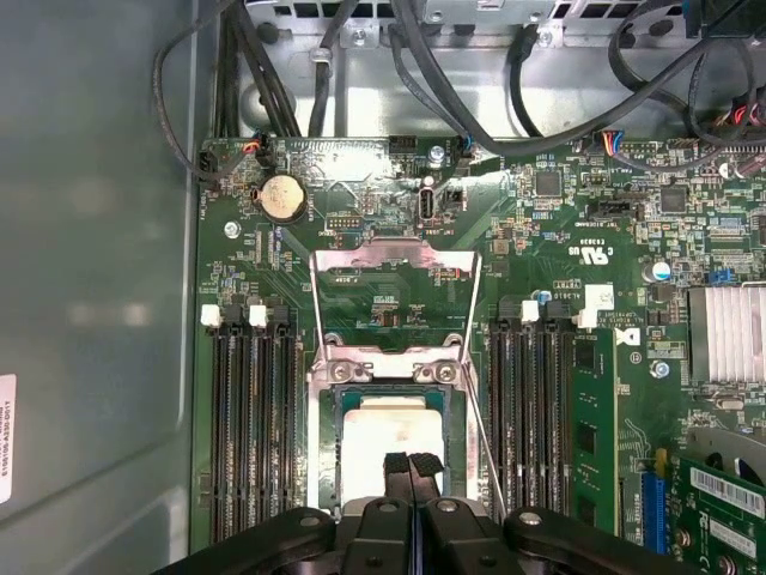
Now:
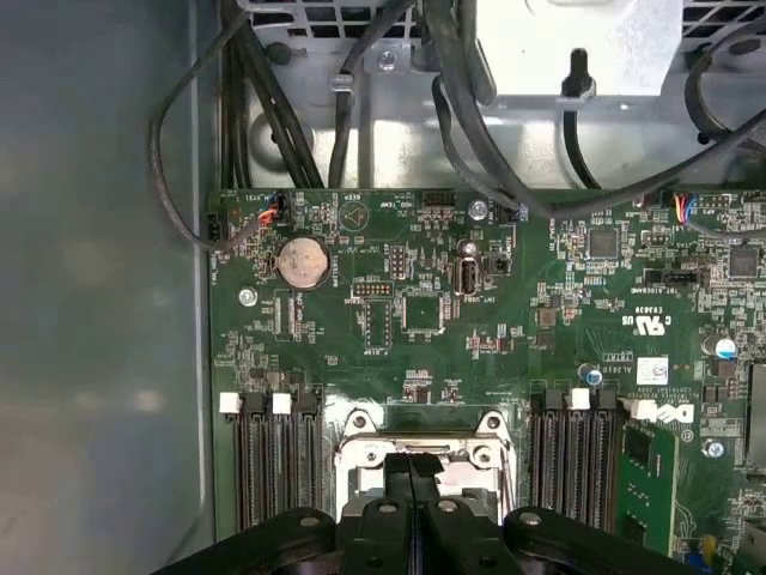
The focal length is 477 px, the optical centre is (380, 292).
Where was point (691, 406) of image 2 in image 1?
[637, 330]
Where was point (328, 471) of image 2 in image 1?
[301, 391]
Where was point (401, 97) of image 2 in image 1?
[371, 69]
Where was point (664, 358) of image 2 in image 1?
[609, 285]
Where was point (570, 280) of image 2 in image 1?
[520, 215]
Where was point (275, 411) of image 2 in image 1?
[252, 324]
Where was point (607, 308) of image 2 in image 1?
[554, 240]
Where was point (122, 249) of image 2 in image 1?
[124, 144]
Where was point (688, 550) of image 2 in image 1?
[645, 470]
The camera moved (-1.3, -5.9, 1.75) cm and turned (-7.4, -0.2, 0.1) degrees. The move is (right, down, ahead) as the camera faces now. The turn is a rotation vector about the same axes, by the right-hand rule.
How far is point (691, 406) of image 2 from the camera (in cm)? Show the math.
Same point in image 1: (637, 330)
Lens distortion: small
Corrected for the turn = (637, 330) rotated by (7.4, 0.2, -0.1) degrees = (639, 268)
Parallax in y = 268 - 406 = -138 px
Pixels from centre = 268 - 292 = -24 px
Depth = (focal length * move down - pixels from centre * move ahead) / parallax = (477 * (-5.9) - (-24) * 1.75) / (-138) = (-2814.3 - (-42)) / (-138) = -2772.3 / (-138) = 20.1 cm
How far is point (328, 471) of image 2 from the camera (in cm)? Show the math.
Same point in image 1: (301, 391)
Lens distortion: small
Corrected for the turn = (301, 391) rotated by (7.4, 0.2, -0.1) degrees = (304, 328)
Parallax in y = 328 - 471 = -143 px
Pixels from centre = 328 - 292 = 36 px
Depth = (focal length * move down - pixels from centre * move ahead) / parallax = (477 * (-5.9) - 36 * 1.75) / (-143) = (-2814.3 - 63) / (-143) = -2877.3 / (-143) = 20.1 cm
